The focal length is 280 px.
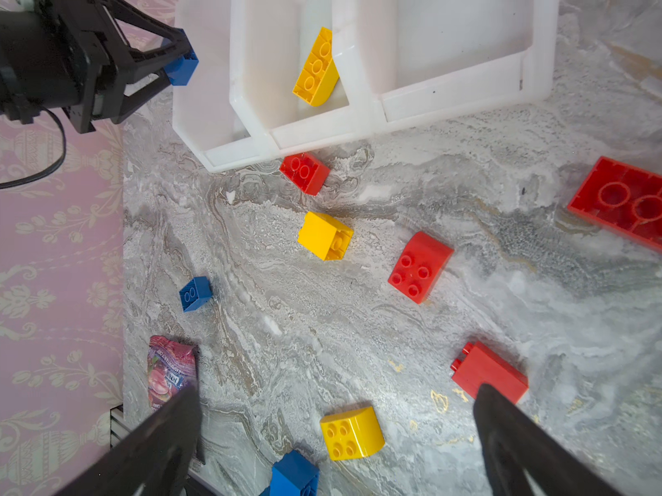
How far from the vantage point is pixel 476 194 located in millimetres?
217

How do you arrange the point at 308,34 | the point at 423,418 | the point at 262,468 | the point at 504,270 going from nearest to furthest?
the point at 504,270, the point at 423,418, the point at 308,34, the point at 262,468

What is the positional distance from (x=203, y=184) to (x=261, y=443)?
35.0cm

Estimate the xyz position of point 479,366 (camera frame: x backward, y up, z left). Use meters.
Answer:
(-0.202, -0.080, -0.108)

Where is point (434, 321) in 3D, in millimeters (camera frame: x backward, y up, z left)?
(-235, -58, -87)

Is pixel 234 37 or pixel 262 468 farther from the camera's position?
pixel 262 468

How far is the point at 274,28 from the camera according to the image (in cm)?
29.1

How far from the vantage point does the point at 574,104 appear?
0.182 meters

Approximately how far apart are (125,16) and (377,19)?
20.7 cm

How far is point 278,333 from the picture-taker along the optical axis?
340 mm

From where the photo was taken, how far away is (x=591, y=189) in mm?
162

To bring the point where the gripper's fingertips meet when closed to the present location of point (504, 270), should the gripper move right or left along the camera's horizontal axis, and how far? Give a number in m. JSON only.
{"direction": "right", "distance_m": 0.129}

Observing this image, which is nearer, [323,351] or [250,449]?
[323,351]

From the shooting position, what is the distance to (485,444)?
87 mm

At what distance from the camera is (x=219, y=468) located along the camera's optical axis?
0.406m

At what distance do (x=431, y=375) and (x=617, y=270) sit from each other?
144mm

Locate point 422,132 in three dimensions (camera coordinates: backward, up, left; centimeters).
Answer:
(-24.0, 9.5, -8.0)

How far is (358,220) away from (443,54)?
0.492ft

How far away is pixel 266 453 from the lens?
1.150ft

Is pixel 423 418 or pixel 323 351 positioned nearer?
pixel 423 418

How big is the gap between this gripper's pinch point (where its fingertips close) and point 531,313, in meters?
0.174

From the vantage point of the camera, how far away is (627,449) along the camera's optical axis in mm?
169

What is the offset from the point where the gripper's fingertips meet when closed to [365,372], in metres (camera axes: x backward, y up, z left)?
(-0.177, -0.064, -0.033)

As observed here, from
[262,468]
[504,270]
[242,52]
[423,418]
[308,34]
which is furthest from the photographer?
[262,468]

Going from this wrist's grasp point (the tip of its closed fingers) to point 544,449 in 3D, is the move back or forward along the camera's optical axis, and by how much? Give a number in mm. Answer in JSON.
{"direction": "back", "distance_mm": 29}

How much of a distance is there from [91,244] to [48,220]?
81mm

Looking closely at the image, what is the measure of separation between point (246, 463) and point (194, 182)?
38.9cm
